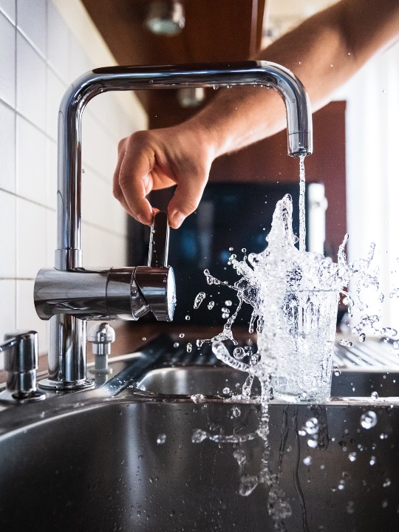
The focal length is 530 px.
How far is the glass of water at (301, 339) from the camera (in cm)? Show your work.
Endpoints: (308, 290), (298, 401)
Physical size ≈ 12.9 cm
Size in the image = sqrt((308 - 298)^2 + (401 - 290)^2) = 111 px
Depth = focal length * physical size / size in the image = 530 * 12.9 / 111 = 61.6 cm
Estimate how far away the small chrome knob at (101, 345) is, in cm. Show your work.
Endpoints: (101, 322), (101, 373)
Physical size ≈ 7.0 cm
Size in the image = 373 - 322 = 51 px
Depth = focal length * physical size / size in the image = 530 * 7.0 / 51 = 72.7 cm
